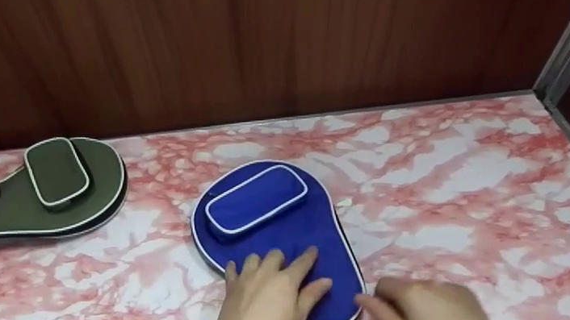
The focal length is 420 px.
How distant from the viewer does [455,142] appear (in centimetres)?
73.8

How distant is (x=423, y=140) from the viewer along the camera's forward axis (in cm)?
74.2

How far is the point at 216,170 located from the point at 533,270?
18.48 inches

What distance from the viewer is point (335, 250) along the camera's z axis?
1.767ft

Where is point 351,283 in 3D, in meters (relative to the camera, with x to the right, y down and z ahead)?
(0.079, 0.148, 0.508)

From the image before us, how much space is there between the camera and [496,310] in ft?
1.768

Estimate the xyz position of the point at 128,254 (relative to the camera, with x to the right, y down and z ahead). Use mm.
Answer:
(-225, 135, 581)

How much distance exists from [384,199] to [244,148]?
0.804ft

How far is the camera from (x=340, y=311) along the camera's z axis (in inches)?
19.25

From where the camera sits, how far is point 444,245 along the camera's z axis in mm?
602

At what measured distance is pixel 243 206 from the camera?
22.56 inches

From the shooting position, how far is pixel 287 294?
1.437ft

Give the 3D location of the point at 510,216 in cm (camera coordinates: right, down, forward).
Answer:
(31.9, 8.3, 63.6)

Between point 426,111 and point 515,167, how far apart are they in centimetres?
16.9

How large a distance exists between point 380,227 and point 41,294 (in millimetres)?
487

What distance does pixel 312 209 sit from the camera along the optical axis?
1.914 ft

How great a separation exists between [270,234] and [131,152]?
31.7 centimetres
